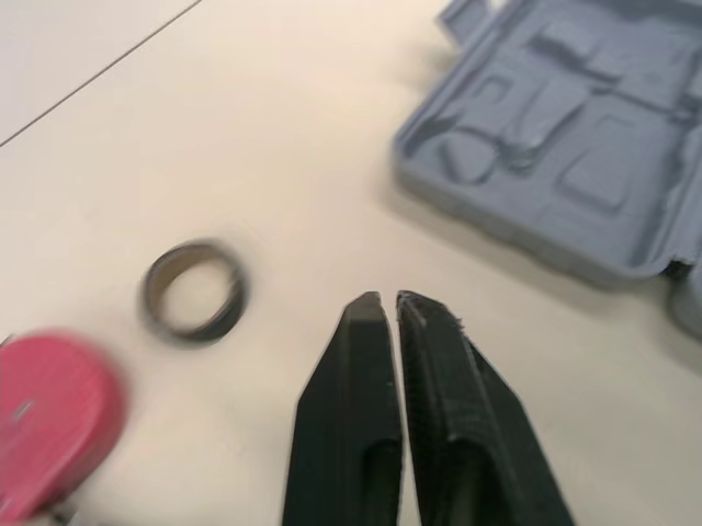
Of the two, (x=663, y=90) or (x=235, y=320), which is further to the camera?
(x=663, y=90)

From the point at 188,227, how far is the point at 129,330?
0.05 metres

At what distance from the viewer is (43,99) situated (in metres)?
0.24

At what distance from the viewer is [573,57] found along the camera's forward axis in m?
0.23

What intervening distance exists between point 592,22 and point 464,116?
11.1cm

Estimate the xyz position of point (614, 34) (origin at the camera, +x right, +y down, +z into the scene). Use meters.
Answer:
(0.146, -0.126, 0.235)

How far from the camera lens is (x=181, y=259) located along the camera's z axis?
182 mm

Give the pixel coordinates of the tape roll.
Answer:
(192, 292)

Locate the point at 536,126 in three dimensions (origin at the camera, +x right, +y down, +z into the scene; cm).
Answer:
(8.8, -6.4, 20.2)

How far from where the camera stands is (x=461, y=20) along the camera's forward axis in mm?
228

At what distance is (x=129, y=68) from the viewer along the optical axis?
0.837ft

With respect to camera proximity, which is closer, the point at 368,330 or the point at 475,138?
the point at 368,330

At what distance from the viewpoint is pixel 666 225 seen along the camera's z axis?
172mm

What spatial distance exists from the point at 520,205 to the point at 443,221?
0.03m

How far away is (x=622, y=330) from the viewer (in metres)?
0.16

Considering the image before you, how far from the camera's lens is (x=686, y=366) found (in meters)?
0.16

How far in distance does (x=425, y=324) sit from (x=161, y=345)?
130mm

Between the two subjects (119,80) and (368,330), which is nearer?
(368,330)
